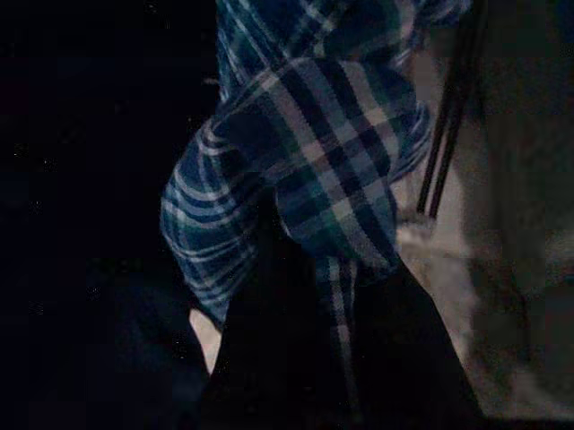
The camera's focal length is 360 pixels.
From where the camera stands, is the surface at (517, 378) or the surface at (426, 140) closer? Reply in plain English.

Of the surface at (517, 378) and the surface at (426, 140), the one in front from the camera's view is the surface at (426, 140).

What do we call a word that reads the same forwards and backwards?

It is called a palindrome.

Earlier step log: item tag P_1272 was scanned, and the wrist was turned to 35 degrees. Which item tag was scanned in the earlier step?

P_1272

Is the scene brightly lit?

No, it's quite dark.

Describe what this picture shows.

A bunched-up checked cloth in blue, green and white sits above dark gripper-like shapes in a dim setting, with a paler surface and thin dark rods to the right.

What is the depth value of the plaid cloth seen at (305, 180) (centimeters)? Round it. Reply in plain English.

In camera coordinates, the plaid cloth seen at (305, 180) has a depth of 6 centimeters.

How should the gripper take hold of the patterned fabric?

Pinch a thick fold gently but firmly, and lift slowly so it doesn't slip or snag.

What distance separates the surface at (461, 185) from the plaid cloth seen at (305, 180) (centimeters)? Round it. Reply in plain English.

The Euclidean distance from the surface at (461, 185) to the plaid cloth seen at (305, 180) measures 77 centimeters.

